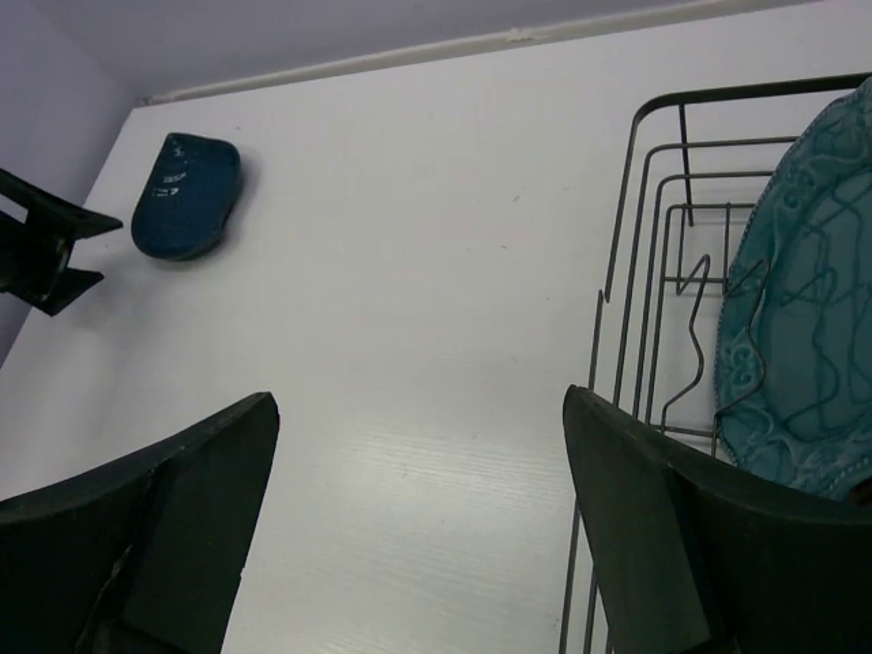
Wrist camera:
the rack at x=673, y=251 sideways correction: Right by 19 cm.
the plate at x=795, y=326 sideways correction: Right by 20 cm.
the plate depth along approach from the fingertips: 10 cm.
